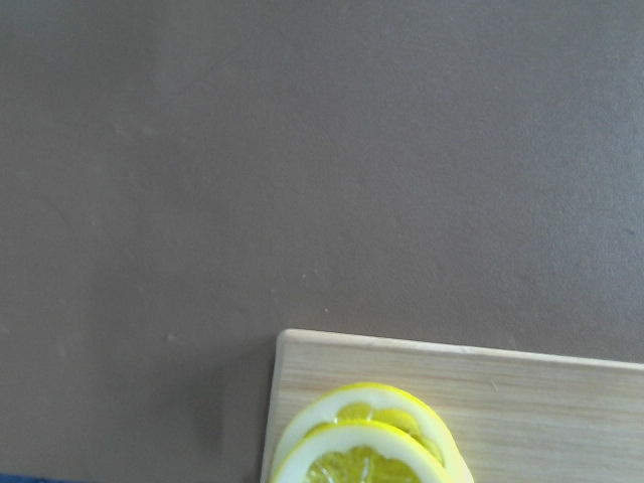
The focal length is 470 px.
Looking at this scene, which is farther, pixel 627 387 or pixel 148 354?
pixel 148 354

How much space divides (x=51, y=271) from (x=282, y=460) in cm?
12.1

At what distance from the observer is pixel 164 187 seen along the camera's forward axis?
193 mm

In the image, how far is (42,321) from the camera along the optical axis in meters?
0.18

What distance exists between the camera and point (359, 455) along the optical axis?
0.14 meters

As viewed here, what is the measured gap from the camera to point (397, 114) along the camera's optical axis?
0.641 feet

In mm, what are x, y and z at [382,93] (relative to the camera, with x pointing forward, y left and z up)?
(197, -25, 62)

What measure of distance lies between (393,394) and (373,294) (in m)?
0.04

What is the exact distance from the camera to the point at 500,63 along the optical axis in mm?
198

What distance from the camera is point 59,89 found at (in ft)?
0.67

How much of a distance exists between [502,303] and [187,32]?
0.577 ft

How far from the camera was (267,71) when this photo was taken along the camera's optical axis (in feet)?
0.66

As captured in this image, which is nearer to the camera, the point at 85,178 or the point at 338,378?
the point at 338,378

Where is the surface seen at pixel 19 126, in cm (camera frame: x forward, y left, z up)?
(20.0, 13.1, 4.9)

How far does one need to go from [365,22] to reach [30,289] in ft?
0.59

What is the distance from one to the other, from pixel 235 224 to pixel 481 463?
4.94 inches

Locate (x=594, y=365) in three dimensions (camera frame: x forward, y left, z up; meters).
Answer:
(0.161, -0.094, -0.044)

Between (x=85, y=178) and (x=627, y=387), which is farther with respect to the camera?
(x=85, y=178)

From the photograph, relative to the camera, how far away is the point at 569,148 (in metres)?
0.19

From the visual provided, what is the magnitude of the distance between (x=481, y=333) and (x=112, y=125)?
17.4cm

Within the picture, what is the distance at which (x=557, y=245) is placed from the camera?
0.18 m
